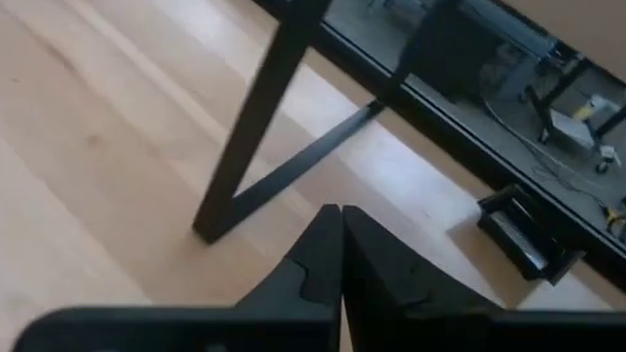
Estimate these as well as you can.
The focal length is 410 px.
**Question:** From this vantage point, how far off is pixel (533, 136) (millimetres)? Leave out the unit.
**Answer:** 2990

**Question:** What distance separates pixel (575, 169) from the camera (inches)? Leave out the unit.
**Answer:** 112.6

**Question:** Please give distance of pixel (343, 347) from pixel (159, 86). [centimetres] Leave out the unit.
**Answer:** 17.2

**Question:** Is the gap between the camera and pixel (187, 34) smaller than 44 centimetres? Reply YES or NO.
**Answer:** YES

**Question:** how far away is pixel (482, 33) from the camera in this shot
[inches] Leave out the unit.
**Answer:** 101.9

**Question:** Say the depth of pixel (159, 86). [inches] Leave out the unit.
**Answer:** 9.2

